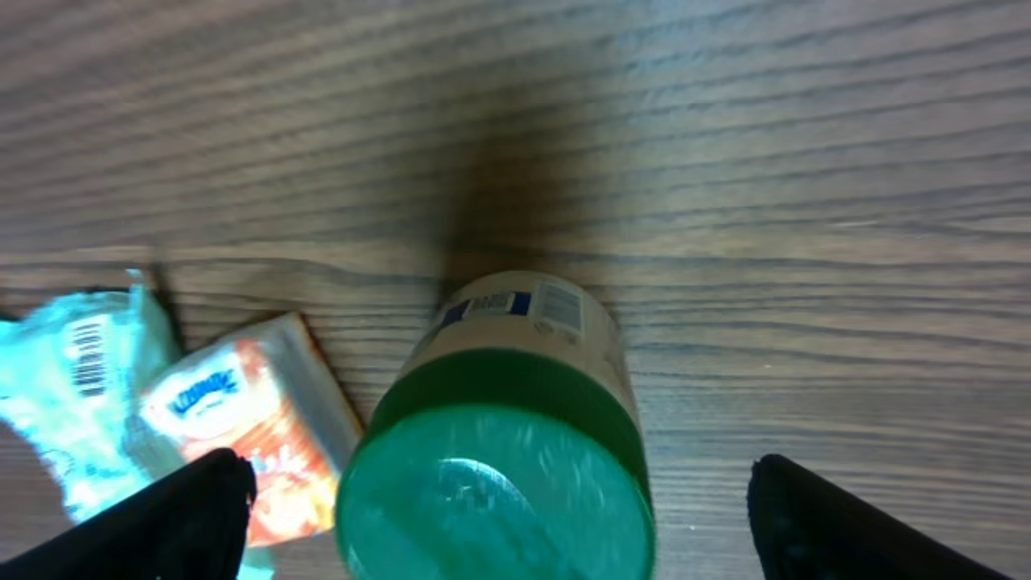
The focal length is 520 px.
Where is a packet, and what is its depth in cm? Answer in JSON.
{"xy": [248, 397], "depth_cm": 16.3}
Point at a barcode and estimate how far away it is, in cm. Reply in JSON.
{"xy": [559, 303], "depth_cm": 14.4}
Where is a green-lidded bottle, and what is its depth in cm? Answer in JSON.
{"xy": [495, 480], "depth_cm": 9.2}
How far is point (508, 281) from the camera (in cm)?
15.9
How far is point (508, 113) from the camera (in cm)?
15.7
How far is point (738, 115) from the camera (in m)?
0.15
